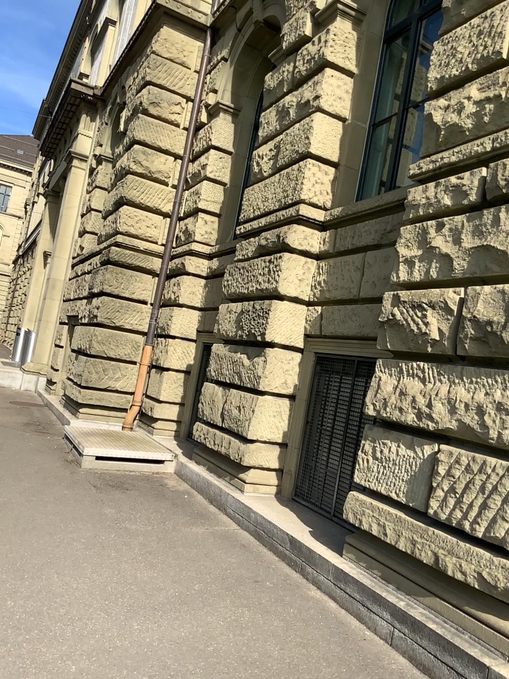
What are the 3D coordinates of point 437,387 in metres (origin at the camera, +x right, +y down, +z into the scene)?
(1.19, 0.36, 3.65)

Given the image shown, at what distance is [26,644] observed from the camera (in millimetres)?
2777

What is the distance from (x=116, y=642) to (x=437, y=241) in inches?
125

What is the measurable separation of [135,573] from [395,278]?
109 inches

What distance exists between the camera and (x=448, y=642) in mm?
3105

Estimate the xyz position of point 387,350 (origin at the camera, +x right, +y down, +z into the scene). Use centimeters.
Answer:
(99, 13, 419)

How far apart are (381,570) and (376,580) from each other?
0.08 m

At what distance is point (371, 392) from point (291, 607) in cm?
157

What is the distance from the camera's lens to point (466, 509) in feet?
10.6

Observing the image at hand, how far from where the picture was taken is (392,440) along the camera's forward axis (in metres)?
3.96

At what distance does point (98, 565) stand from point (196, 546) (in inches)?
35.7

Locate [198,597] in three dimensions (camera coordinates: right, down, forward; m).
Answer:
(-0.35, 1.70, 3.63)

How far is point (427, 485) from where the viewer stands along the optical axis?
140 inches

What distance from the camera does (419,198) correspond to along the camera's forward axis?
4188 millimetres

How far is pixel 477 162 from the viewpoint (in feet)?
12.4

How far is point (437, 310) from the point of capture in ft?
12.4

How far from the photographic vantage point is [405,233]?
13.8ft
